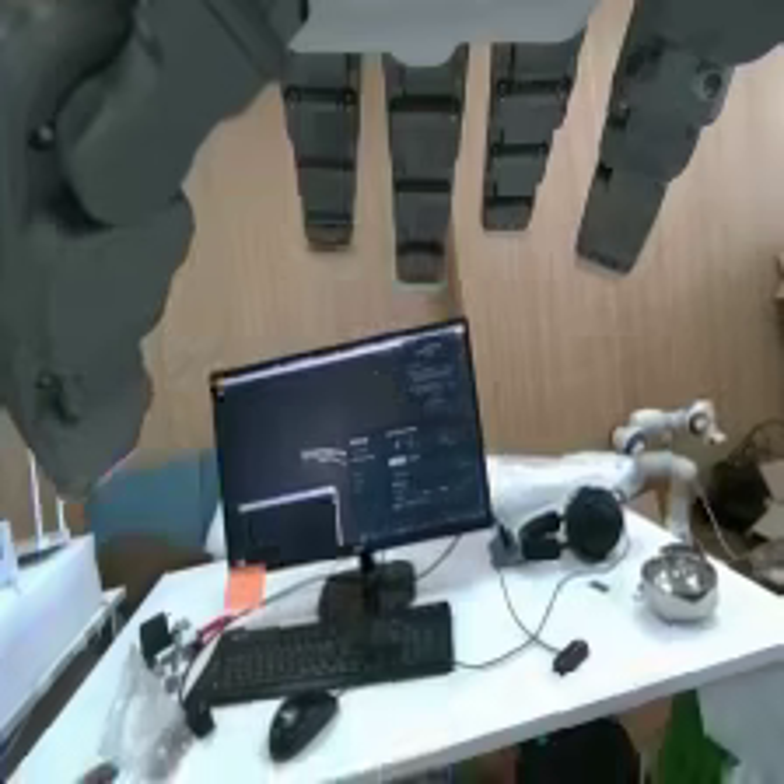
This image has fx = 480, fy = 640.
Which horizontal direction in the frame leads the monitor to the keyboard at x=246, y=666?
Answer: Left
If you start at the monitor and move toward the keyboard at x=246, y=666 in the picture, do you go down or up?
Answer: Down
